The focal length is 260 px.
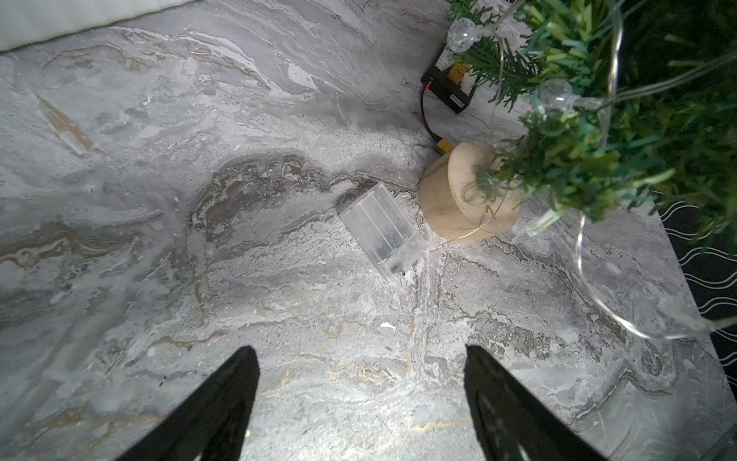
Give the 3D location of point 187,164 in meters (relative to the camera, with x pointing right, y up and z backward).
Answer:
(-0.142, 0.040, -0.208)

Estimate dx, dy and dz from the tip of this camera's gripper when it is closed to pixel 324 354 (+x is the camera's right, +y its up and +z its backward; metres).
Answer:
(-0.032, -0.052, -0.113)

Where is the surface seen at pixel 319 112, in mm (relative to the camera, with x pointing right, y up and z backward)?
(-45, 102, -266)

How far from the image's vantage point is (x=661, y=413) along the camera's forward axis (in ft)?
1.11

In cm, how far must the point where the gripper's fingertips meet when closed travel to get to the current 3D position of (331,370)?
13.2

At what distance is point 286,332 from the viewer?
202 mm

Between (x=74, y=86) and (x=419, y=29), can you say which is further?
(x=419, y=29)

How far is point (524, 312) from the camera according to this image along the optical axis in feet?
0.98

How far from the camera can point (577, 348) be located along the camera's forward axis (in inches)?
12.34

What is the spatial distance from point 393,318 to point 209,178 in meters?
0.19

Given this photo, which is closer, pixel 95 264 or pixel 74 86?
pixel 95 264

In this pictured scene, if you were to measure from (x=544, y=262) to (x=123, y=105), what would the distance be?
1.515 feet

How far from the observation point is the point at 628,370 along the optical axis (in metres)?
0.34

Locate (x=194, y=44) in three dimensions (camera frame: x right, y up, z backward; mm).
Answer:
(-154, 149, -236)

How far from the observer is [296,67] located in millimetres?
270

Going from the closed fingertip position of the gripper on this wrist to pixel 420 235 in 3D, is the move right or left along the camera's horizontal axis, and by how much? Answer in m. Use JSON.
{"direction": "right", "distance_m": 0.055}

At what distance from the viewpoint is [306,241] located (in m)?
0.23

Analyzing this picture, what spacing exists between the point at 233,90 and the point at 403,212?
0.19 metres

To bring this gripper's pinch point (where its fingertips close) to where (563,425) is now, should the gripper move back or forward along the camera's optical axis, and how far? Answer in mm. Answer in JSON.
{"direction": "back", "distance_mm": 31}

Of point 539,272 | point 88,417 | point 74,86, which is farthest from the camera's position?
point 539,272

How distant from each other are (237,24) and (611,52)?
29.8 centimetres

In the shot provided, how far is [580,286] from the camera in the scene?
0.35 meters

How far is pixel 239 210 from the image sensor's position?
0.700 ft

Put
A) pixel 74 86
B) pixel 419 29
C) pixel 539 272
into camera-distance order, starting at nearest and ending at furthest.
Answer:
pixel 74 86 → pixel 539 272 → pixel 419 29

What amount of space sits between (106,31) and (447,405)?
419 millimetres

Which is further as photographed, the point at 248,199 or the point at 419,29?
the point at 419,29

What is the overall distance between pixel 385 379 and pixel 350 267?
0.09 m
